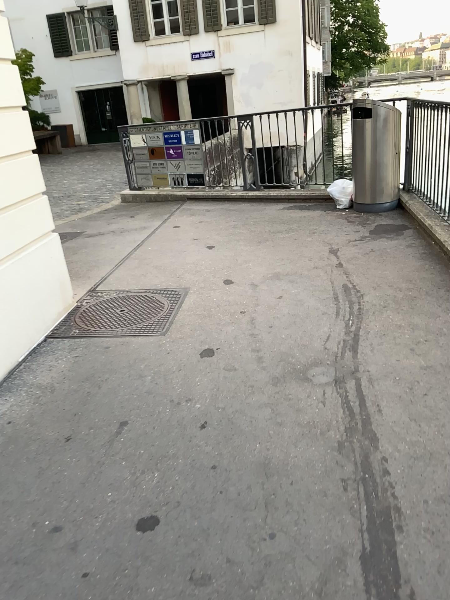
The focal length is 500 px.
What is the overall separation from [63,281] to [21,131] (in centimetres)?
104

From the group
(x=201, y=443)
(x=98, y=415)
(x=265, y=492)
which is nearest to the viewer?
(x=265, y=492)

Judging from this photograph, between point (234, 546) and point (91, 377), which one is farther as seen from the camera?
point (91, 377)

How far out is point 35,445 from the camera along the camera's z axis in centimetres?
222

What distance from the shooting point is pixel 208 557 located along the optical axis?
1.61 m

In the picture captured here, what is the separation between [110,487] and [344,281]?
2.35 m

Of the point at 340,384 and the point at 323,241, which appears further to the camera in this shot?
the point at 323,241

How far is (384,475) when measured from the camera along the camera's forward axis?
1856 mm

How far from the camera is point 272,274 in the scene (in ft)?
13.1

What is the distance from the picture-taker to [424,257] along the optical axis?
4.00m

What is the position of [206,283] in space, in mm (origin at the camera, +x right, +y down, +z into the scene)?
(-155, -116, 3941)

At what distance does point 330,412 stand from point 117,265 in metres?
2.89

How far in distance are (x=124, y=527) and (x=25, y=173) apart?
233cm

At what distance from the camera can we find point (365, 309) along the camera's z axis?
3.18 meters

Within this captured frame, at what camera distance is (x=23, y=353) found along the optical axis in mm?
3047

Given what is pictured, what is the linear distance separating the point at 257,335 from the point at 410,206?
274 cm

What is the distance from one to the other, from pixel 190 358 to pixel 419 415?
126cm

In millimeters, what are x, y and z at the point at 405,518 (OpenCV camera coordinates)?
(602, 736, 1672)

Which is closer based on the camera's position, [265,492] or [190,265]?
[265,492]

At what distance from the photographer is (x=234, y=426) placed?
2.23 metres

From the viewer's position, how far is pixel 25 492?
196cm

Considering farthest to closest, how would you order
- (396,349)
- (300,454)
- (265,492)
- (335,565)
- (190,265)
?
(190,265) → (396,349) → (300,454) → (265,492) → (335,565)

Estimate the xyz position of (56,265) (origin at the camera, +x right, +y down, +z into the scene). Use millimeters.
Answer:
(-1192, -235, 3506)
